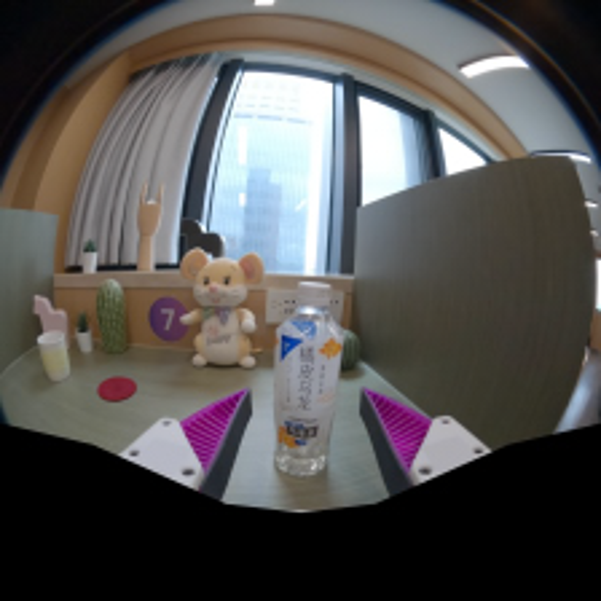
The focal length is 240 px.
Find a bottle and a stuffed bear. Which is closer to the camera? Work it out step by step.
Bottle: at (307, 358), depth ≈ 19.4 cm
Stuffed bear: at (221, 285), depth ≈ 46.0 cm
Comparison: 19.4 < 46.0
Answer: bottle
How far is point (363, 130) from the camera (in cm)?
115.1
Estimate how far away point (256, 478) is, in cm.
20.1
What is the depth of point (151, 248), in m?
0.59
